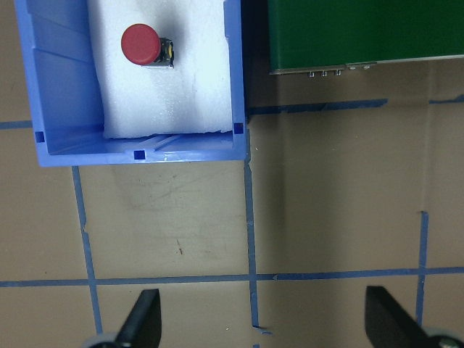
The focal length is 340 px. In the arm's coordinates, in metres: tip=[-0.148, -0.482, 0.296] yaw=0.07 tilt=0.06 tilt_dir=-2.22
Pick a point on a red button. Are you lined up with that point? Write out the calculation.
Red button: at (141, 43)
Spot straight below the gripper: (253, 181)
Error right in the image ≈ -0.107 m
Error up in the image ≈ 0.159 m
Image right, in the arm's axes = (cos(yaw), sin(yaw)) = (cos(0.07), sin(0.07)) = (0.998, 0.070)
Image up, in the arm's axes = (-sin(yaw), cos(yaw)) = (-0.070, 0.998)
Move = error right × image right + error up × image up = -0.107 × (0.998, 0.070) + 0.159 × (-0.070, 0.998) = (-0.118, 0.151) m
New position = tip + move = (-0.148, -0.482) + (-0.118, 0.151) = (-0.266, -0.331) m
Distance to move = √((-0.118)² + 0.151²) = 0.192 m
Lined up (within 0.02 m)? 0.192 ≥ 0.02, so no
